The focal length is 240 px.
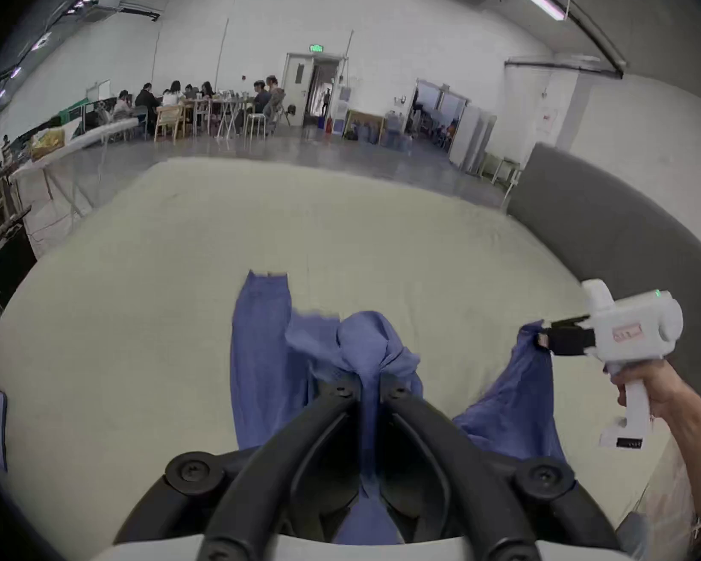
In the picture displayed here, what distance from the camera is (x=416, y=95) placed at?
18.502 feet

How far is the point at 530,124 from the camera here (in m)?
5.44

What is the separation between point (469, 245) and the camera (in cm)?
75.0

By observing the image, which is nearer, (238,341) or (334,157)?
(238,341)

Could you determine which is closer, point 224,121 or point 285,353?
point 285,353

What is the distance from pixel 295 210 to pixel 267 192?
163 mm

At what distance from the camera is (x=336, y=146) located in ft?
14.75

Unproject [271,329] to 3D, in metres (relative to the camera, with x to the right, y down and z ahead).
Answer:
(-0.123, 0.075, 0.359)

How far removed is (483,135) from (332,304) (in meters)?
6.96

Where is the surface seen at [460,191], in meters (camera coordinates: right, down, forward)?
(1.924, -1.579, 3.784)

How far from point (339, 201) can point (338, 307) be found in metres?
0.49

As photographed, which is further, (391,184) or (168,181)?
(391,184)

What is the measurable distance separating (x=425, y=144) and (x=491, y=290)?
26.313 ft

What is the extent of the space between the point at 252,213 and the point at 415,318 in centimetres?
51.0

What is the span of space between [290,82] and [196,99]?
2768 millimetres

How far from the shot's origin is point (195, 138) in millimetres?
3582

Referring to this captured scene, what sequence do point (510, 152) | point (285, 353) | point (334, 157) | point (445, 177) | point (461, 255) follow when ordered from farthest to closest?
point (510, 152)
point (445, 177)
point (334, 157)
point (461, 255)
point (285, 353)

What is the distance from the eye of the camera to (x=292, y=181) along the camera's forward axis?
874mm

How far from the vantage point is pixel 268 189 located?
2.565 feet

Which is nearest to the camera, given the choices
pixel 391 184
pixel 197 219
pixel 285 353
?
pixel 285 353

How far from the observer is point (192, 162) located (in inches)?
36.25

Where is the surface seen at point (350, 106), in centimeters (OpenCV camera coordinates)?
(-8.6, -473.0, 549.5)

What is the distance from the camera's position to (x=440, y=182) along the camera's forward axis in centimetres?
388.6
